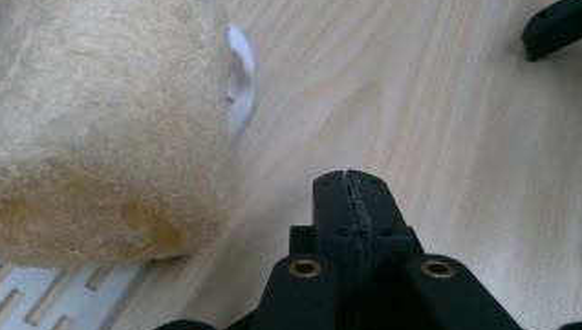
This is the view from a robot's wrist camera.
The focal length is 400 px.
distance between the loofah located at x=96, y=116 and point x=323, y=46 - 0.125 meters
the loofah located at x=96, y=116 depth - 0.085 meters
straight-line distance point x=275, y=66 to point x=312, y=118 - 0.032 meters
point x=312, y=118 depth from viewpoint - 0.167 meters
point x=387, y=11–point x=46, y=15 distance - 0.155 meters
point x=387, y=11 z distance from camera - 0.202 meters
